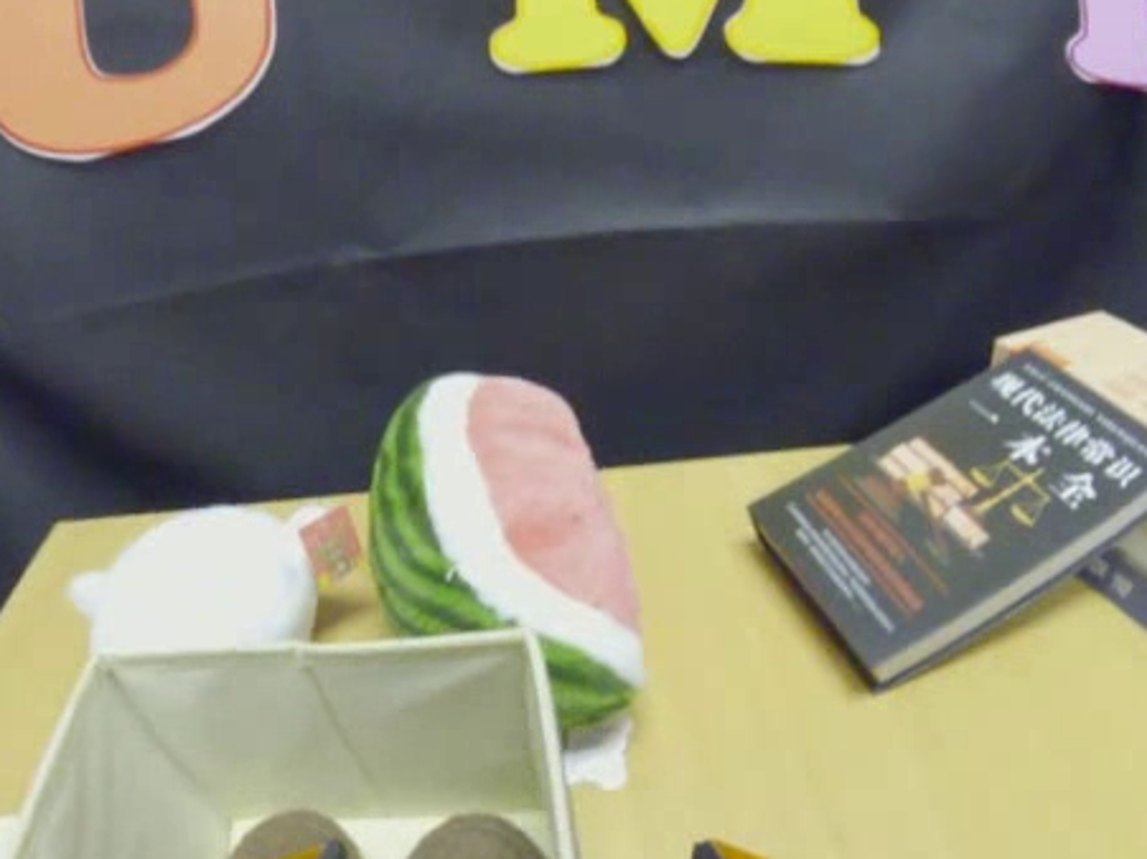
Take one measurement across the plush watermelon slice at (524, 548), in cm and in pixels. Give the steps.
Real span ≈ 13.9 cm
Edges: (377, 586), (616, 526)
Span in the image = sqrt((616 - 377)^2 + (586 - 526)^2) = 246 px
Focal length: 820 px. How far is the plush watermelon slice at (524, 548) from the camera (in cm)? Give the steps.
Distance = focal length * real span / span in the image = 820 * 13.9 / 246 = 46.3 cm
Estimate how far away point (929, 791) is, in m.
0.389
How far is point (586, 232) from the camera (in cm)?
69.1
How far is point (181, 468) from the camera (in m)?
0.777
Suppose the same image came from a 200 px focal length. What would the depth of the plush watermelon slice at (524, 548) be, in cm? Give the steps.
Distance = focal length * real span / span in the image = 200 * 13.9 / 246 = 11.3 cm
